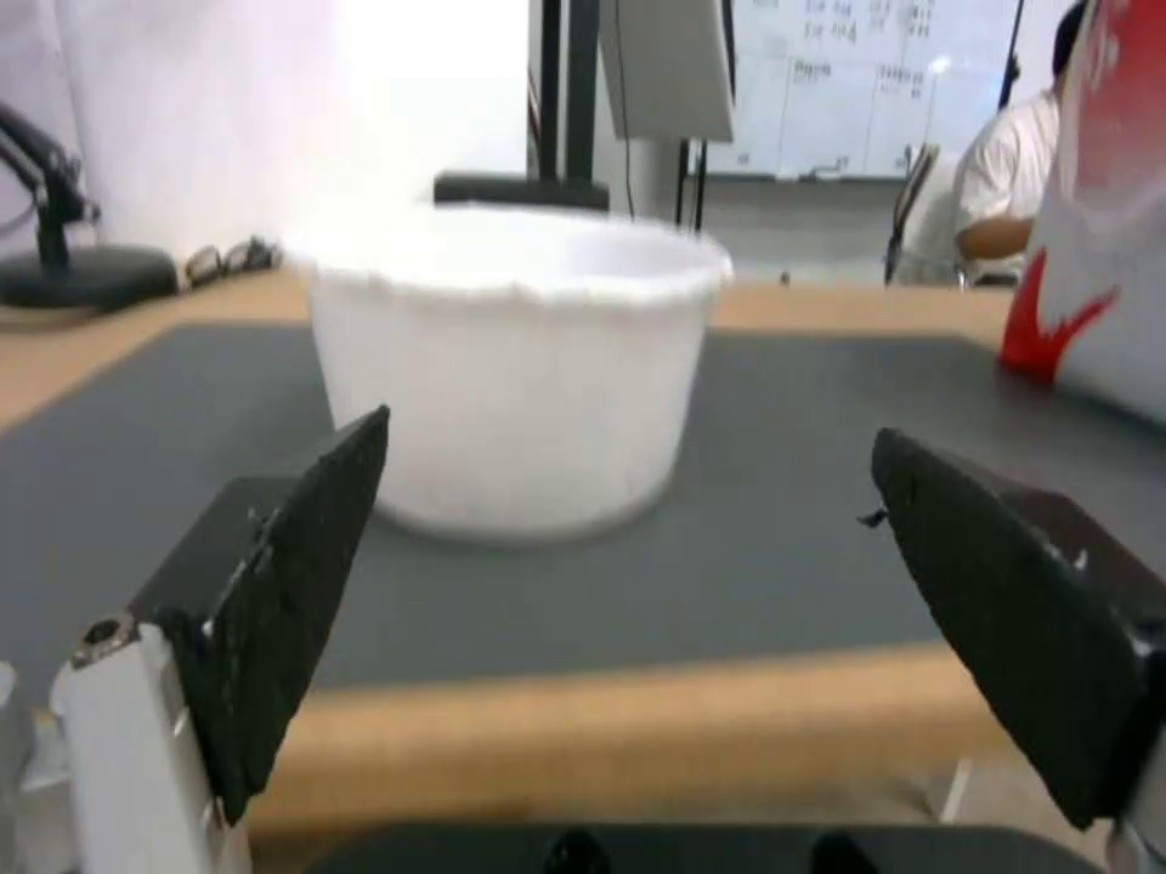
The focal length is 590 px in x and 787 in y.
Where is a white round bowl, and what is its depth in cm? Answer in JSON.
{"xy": [524, 338], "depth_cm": 24.6}
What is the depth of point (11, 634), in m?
0.220
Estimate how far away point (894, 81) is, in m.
2.805
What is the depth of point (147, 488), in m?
0.306
